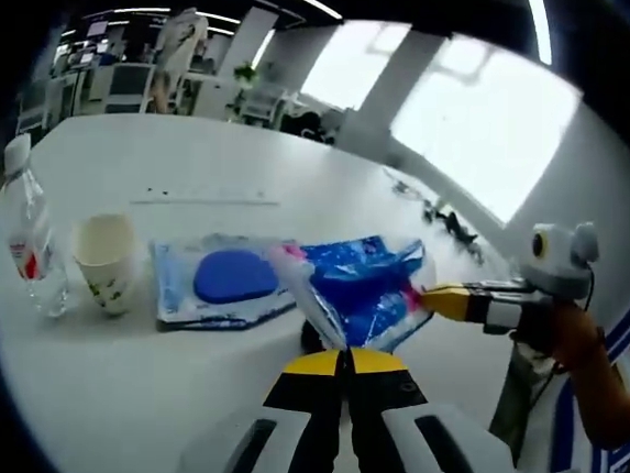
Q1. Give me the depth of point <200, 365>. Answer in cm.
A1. It's 17.7 cm away.

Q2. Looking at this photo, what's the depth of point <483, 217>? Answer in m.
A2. Maybe 1.768 m.

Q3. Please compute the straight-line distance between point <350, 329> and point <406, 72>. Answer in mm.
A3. Around 3149 mm.

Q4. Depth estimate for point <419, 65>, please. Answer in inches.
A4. Roughly 81.1 in from the viewpoint.

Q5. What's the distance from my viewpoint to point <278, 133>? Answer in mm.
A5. It's roughly 947 mm from the lens.

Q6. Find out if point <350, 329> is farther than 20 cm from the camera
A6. no

